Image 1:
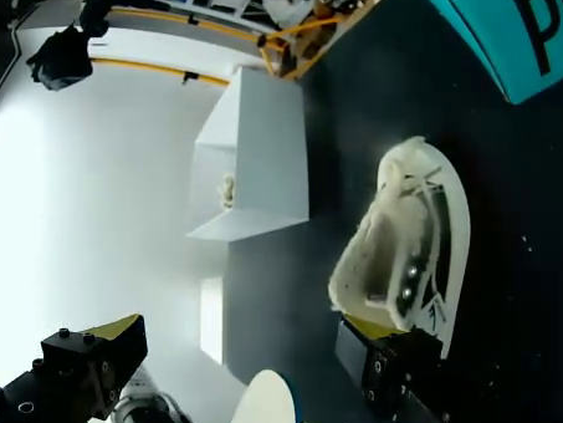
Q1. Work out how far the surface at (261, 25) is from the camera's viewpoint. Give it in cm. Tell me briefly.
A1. Roughly 186.6 cm from the viewpoint.

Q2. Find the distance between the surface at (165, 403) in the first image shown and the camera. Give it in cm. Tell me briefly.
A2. Around 27.5 cm.

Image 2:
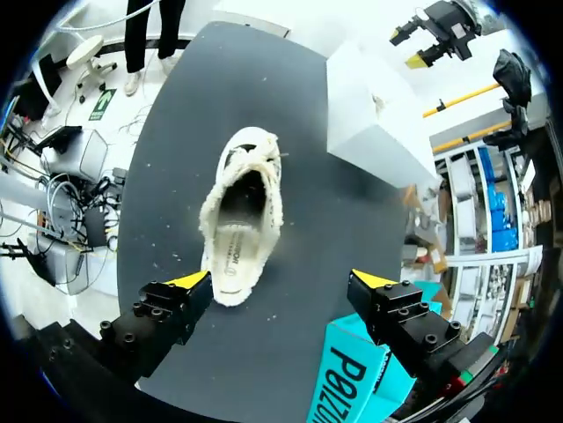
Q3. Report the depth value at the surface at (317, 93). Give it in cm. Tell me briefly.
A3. About 40.6 cm from the camera.

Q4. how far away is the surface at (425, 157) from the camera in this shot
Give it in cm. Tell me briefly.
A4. About 41.1 cm from the camera.

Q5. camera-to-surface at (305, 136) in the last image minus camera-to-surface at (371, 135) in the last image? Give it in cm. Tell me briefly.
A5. About 7.4 cm.

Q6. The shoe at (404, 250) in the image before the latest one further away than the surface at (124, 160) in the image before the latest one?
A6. No

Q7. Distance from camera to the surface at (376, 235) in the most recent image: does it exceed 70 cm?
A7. No

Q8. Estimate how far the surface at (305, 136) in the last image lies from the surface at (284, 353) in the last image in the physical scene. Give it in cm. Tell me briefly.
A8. They're about 44.0 cm apart.

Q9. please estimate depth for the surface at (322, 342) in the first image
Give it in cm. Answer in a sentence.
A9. The surface at (322, 342) in the first image sits about 37.3 cm away.

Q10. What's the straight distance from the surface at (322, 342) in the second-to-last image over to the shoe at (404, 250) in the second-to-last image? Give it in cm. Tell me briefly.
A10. Best guess: 25.3 cm.

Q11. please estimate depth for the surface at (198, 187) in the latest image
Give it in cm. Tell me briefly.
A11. It's roughly 26.6 cm from the lens.

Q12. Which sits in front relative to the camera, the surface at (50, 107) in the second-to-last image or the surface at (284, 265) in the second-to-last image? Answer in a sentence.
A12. Pretty sure it's the surface at (284, 265) in the second-to-last image.

